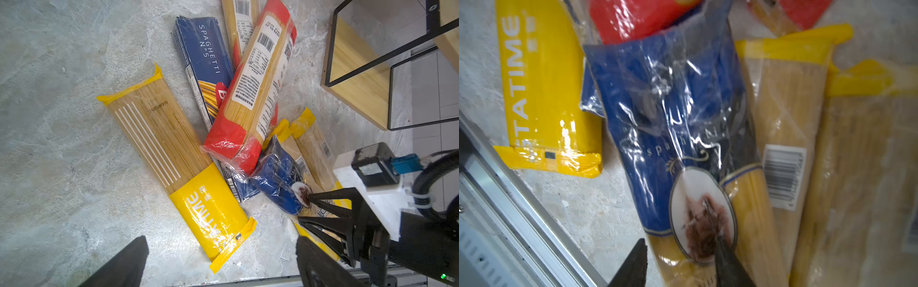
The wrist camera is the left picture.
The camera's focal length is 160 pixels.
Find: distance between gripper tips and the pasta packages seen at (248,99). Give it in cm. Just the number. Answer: 18.2
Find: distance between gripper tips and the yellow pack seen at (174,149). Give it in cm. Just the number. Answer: 14.4
